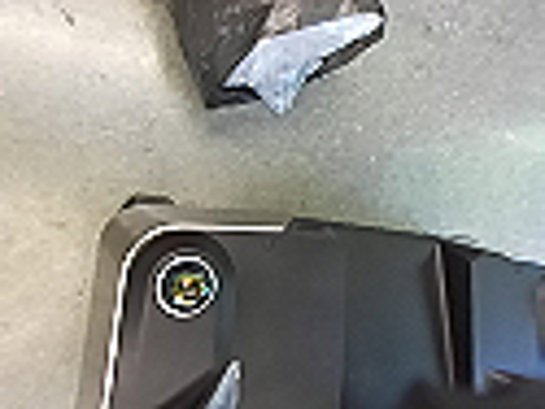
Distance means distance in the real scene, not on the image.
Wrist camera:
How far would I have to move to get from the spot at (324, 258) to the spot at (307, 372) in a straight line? approx 4.6 inches
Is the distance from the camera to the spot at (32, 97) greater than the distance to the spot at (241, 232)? Yes.
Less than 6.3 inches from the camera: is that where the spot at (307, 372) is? No.
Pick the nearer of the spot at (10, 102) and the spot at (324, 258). The spot at (324, 258) is in front.
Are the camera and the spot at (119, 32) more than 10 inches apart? Yes.
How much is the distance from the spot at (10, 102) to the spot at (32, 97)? Around 1.1 inches, point to point.
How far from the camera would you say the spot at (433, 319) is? The camera is 20.6 inches from the spot at (433, 319).
